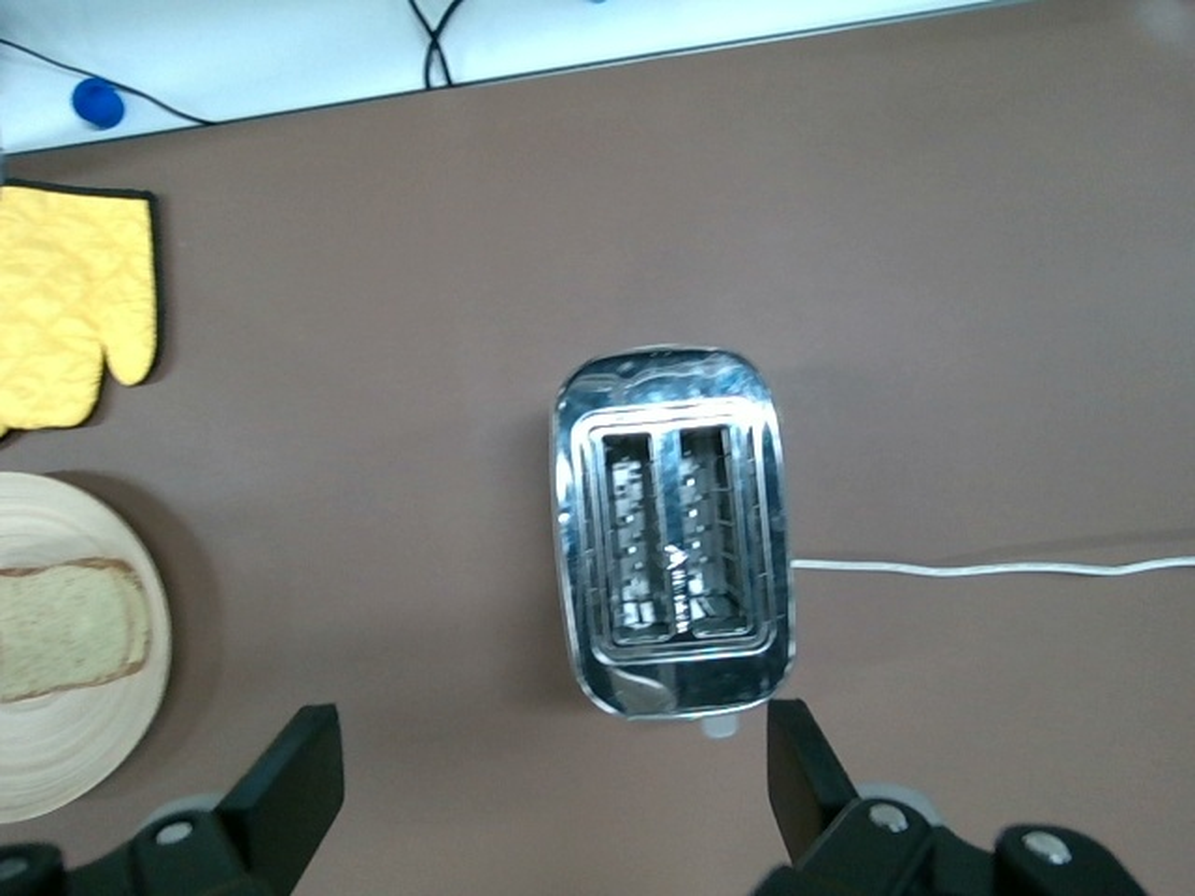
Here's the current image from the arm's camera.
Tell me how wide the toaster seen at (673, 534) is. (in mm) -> 155
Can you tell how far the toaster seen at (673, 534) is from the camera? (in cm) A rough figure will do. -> 49
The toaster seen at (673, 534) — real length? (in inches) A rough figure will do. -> 10
